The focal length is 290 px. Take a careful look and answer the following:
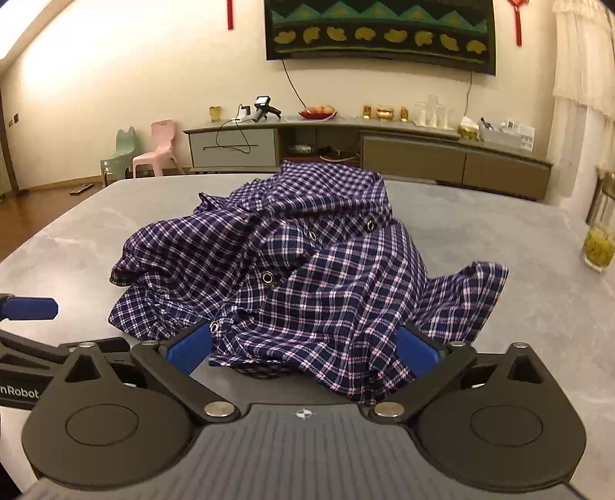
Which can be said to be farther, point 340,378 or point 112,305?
point 112,305

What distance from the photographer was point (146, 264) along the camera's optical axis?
25.6 centimetres

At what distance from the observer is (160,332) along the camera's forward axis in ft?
0.761

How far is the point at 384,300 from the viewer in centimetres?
21.1

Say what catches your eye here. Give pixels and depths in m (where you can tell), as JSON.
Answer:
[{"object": "jar", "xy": [599, 239]}, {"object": "shirt", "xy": [307, 277], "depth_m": 0.223}, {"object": "table", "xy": [499, 219], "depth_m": 0.427}]

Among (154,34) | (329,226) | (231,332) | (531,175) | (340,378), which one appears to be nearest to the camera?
(340,378)

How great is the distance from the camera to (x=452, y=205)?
0.470 meters

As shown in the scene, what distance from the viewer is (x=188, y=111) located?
193.4cm

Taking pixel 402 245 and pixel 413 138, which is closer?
pixel 402 245

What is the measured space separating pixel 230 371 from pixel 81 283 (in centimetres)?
25.5

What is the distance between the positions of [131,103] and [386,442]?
2869mm

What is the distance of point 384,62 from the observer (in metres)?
1.453

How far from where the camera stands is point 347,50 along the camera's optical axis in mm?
1391

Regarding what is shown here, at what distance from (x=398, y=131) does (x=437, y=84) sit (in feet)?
1.705

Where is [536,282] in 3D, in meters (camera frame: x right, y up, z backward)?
(0.297, -0.029, -0.285)

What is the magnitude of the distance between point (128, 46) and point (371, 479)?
2.958 metres

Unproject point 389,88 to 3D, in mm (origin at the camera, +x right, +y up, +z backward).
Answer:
(527, 1092, -1548)

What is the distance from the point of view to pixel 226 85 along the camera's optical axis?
1768mm
